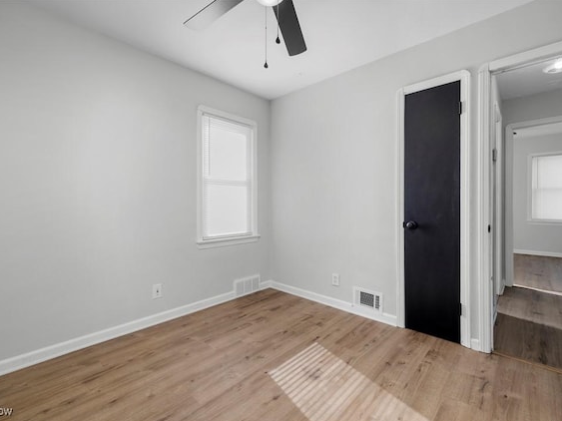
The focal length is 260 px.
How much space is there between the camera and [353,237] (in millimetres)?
2955

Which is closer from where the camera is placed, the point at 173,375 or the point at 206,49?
the point at 173,375

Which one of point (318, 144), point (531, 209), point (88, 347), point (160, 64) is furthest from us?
point (531, 209)

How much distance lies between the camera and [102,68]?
2.27 metres

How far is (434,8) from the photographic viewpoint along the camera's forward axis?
2.01 m

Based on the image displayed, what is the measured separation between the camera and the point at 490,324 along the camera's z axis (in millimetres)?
2116

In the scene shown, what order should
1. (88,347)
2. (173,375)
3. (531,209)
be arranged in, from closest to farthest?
(173,375), (88,347), (531,209)

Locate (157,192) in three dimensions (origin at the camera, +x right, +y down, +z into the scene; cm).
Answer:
(-124, -18, 263)

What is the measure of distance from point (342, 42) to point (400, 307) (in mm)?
2537

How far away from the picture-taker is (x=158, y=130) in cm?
263

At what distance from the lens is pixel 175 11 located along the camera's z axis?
1993mm

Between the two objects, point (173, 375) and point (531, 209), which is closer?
point (173, 375)

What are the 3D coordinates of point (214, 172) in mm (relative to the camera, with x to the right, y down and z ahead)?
(-810, -463, 3176)

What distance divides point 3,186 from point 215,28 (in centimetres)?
197

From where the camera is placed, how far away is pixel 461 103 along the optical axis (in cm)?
220

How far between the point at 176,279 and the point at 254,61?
7.96 feet

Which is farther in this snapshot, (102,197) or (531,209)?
(531,209)

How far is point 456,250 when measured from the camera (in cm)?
225

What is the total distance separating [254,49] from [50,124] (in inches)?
71.8

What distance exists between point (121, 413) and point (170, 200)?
1788 mm

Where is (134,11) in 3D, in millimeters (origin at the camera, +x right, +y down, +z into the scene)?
(-1124, -1522, 2001)

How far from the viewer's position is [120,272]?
7.82ft

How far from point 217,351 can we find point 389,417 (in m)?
1.31
